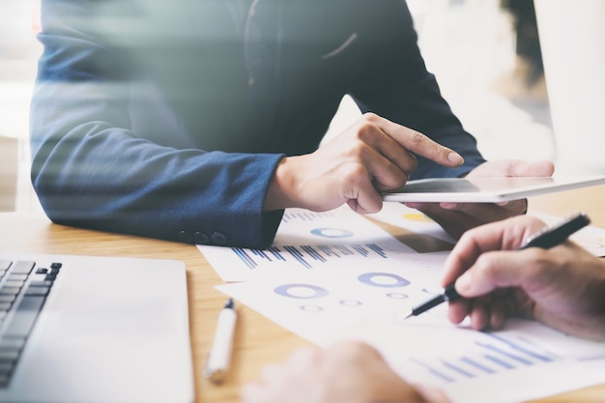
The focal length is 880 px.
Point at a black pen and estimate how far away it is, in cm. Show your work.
Location: (531, 242)
Edges: (397, 319), (587, 216)
Size in pixels = sqrt((587 - 397)**2 + (319 - 216)**2) = 216 px
True size ~ 13.0 cm
Distance = focal length * true size / size in pixels = 880 * 13.0 / 216 = 53.0 cm
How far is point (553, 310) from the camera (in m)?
0.539
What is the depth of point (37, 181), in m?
0.746
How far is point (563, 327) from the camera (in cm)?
54.1
